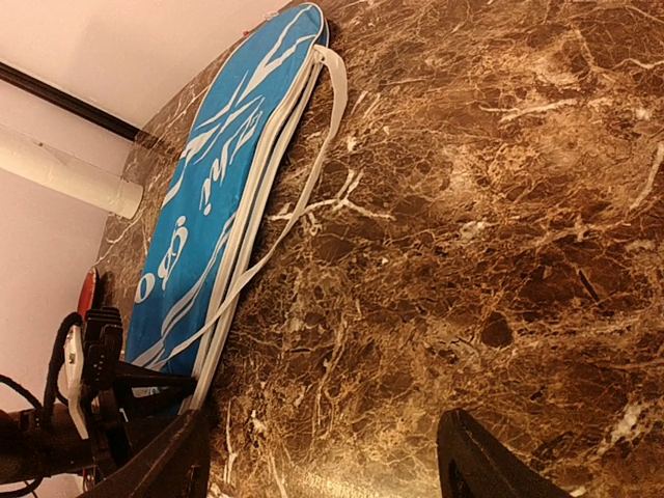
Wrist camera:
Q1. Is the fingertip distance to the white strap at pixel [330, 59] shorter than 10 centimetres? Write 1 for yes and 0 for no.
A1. 0

